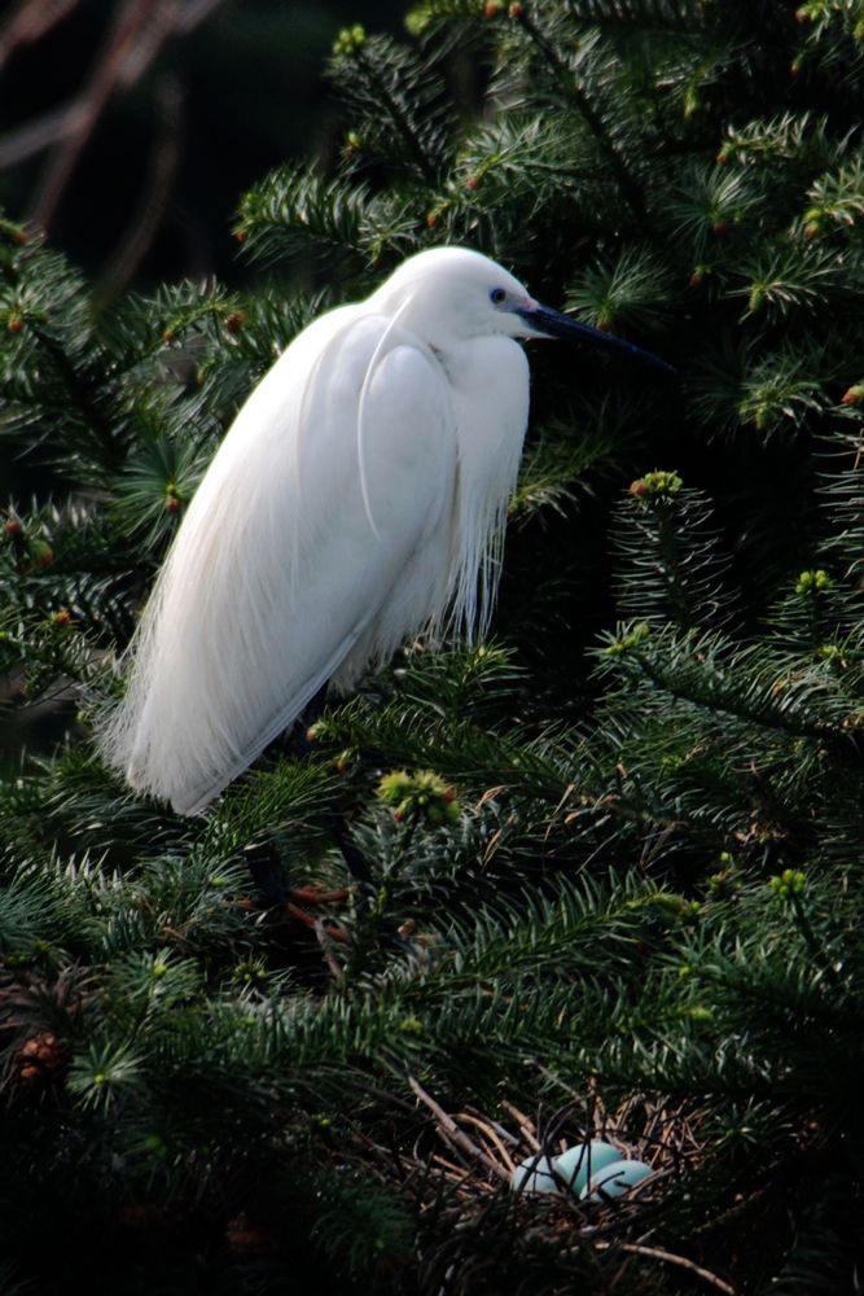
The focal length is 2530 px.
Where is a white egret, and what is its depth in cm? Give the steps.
Position in the image: (336, 520)
Edge pixels: (137, 788), (514, 279)
Size in pixels = √((514 − 137)² + (788 − 279)²) = 633 px
True size ≈ 36.3 cm
Distance = focal length × true size ÷ size in pixels = 2530 × 36.3 ÷ 633 = 145.1 cm
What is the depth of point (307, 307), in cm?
144.4
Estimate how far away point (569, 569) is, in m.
1.307
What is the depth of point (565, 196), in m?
1.313
